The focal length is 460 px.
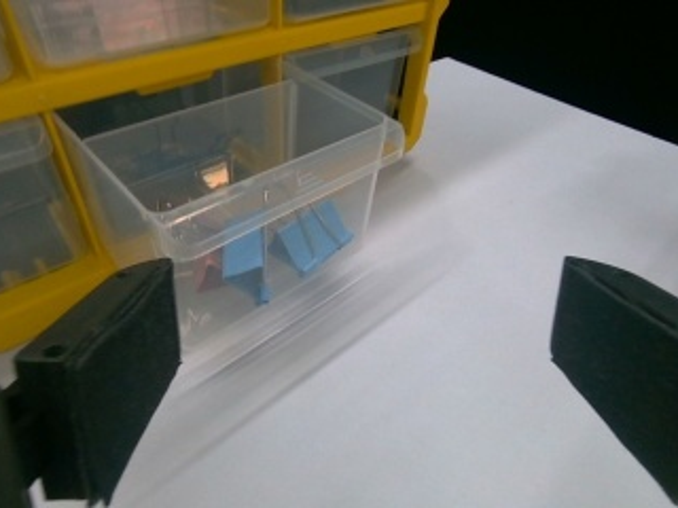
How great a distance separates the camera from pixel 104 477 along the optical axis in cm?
6.3

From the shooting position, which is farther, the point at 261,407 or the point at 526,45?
the point at 526,45

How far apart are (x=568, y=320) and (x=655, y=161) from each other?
40.5 cm

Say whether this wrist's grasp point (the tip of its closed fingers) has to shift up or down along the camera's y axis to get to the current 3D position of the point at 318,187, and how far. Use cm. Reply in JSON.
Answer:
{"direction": "up", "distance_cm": 3.4}

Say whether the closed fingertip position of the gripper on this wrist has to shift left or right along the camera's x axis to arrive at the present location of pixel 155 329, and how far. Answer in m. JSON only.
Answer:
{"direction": "left", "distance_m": 0.037}

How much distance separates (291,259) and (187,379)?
77 millimetres

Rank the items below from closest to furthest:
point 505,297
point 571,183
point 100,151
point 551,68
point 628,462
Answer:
point 100,151
point 628,462
point 505,297
point 571,183
point 551,68

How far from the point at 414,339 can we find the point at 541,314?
8.1cm

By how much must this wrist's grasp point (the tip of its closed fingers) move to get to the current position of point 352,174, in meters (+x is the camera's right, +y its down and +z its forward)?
(0.001, -0.041, 0.082)

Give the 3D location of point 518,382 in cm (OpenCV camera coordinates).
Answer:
(9.0, 6.5, 23.6)

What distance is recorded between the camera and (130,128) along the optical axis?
19.5cm

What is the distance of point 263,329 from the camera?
24.5cm

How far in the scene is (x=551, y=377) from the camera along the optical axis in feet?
0.787

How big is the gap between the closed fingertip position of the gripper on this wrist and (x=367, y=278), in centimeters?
16.7

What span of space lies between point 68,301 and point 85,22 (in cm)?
13.1

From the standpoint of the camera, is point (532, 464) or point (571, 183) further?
point (571, 183)

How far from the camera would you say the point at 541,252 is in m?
0.311

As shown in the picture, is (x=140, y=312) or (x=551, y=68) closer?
(x=140, y=312)

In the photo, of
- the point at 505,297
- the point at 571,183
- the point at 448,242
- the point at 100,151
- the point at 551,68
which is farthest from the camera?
the point at 551,68

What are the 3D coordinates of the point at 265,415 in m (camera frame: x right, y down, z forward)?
(-0.034, 0.075, 0.210)

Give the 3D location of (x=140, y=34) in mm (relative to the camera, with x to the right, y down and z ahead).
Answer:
(-86, -95, 195)

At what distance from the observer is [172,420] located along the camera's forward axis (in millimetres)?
204

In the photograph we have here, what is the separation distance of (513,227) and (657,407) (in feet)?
0.885

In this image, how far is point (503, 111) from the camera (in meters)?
0.468

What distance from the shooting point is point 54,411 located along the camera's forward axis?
0.058m

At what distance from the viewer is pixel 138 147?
20.2cm
